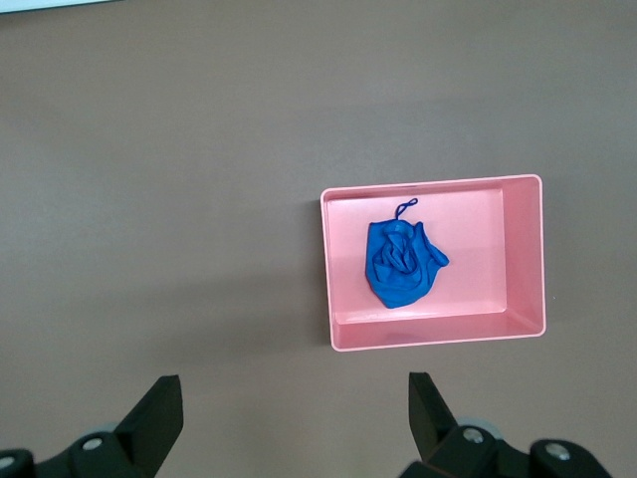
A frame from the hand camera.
**how far the pink bin at (523,250) from the blue cloth at (401,262)
Give it in cm.**
19.2 centimetres

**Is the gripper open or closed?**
The gripper is open.

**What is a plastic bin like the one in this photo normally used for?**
Holding or storing things

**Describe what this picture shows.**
A crumpled blue piece of fabric with a small loop lies in a pink rectangular bin on a plain grey surface, with two black gripper fingers at the bottom of the view.

**Give an estimate of the distance between pixel (157,232) and pixel (256,167). Give it in cm.**
20.2 centimetres

**What's the length of the vector from pixel (171,319) to pixel (428,286) (cm)?**
44.3 centimetres

**How far does the camera sit from the pink bin at (523,250) (cm)?**
60.7 centimetres

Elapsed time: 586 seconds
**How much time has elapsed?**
586 seconds have elapsed.

